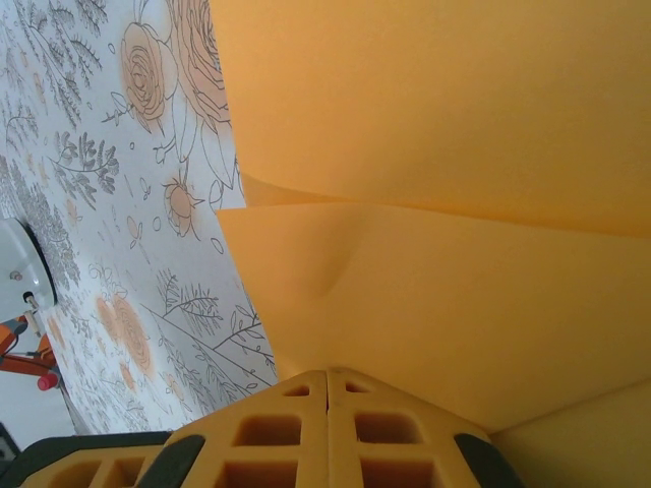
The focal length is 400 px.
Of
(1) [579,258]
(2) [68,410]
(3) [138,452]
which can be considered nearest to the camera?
(1) [579,258]

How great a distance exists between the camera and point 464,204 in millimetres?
58

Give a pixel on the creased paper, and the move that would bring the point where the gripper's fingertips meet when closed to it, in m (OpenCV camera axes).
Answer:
(437, 203), offset (0.016, -0.040, -0.033)

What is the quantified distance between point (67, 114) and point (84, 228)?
63 mm

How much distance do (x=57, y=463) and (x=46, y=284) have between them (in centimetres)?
28.9

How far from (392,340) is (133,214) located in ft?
0.395

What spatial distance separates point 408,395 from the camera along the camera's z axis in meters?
0.077

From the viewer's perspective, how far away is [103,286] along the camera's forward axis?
0.220m

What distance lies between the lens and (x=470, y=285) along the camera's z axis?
0.060 metres

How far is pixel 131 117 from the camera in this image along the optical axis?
0.129 metres

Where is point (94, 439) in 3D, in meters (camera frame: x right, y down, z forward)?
(-0.066, 0.056, 0.113)

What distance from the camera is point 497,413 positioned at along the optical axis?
0.210ft

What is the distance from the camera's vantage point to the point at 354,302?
0.079m

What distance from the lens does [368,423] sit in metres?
0.073

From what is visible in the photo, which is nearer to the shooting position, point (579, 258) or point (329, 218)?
point (579, 258)

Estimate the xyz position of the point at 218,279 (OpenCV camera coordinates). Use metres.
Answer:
(-0.032, 0.011, 0.120)

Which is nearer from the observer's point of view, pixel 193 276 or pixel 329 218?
pixel 329 218

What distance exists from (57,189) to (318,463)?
24.0 centimetres
